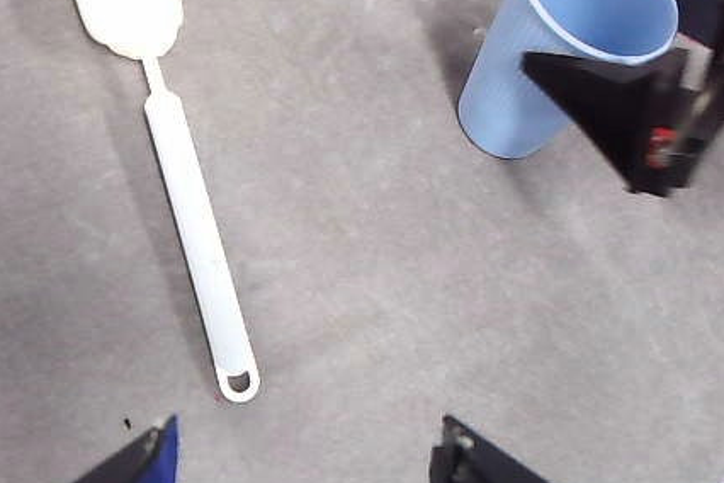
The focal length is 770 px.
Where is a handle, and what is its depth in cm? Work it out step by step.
Position in the image: (221, 317)
Endpoints: (161, 89), (244, 399)
Size in pixels = sqrt((244 - 161)^2 + (399 - 89)^2) = 321 px
Real size: about 16.8 cm
Depth = focal length * real size / size in pixels = 770 * 16.8 / 321 = 40.3 cm
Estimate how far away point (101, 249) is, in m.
0.387
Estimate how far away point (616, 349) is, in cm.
42.9
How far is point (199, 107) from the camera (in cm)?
43.3
